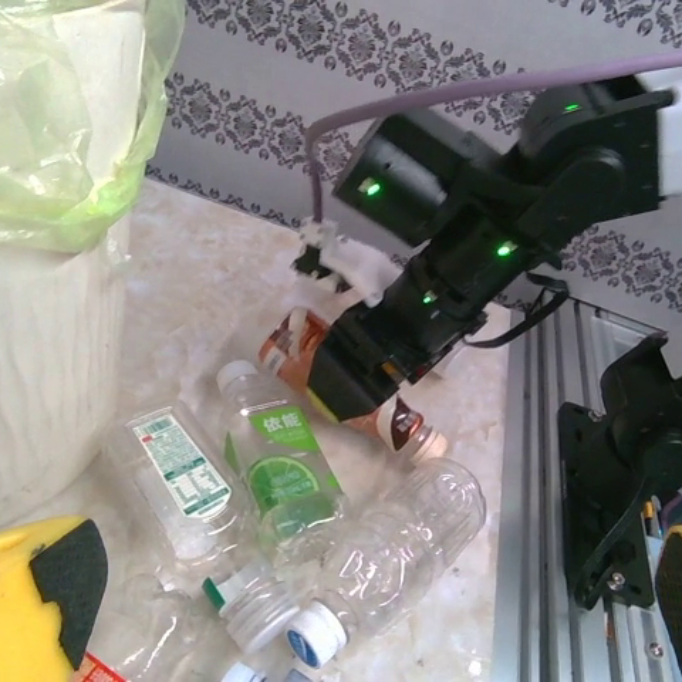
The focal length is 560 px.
If you flipped this picture across its vertical axis, on which side of the green-and-white label at (x=193, y=482) would the bottle at (x=390, y=554) be: left or right? left
If the aim is to nudge the green-and-white label at (x=193, y=482) so it ends up further from the bottle at (x=390, y=554), should the gripper contact the green-and-white label at (x=193, y=482) on its right or left side from the camera's perspective? right
With a single light equally far from each, which of the bottle at (x=390, y=554) or the green-and-white label at (x=193, y=482) would shade a bigger patch of the surface behind it? the bottle
Which way should the yellowish plastic bag at (x=10, y=127) slide to reach the nearer side edge of the photo, right or left? left
